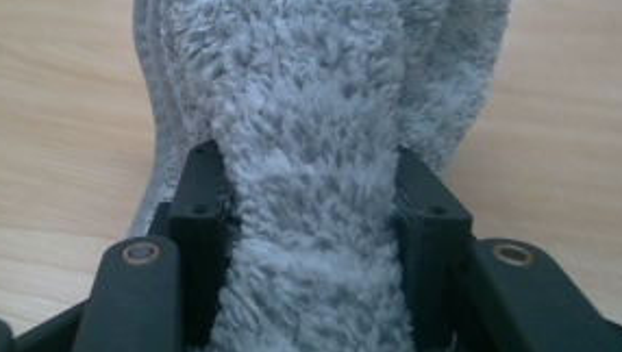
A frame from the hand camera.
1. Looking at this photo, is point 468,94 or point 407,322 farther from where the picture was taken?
point 468,94
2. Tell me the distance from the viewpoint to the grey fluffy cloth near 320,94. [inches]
3.1
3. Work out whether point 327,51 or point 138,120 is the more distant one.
point 138,120
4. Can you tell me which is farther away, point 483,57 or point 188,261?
point 483,57
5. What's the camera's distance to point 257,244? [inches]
2.9
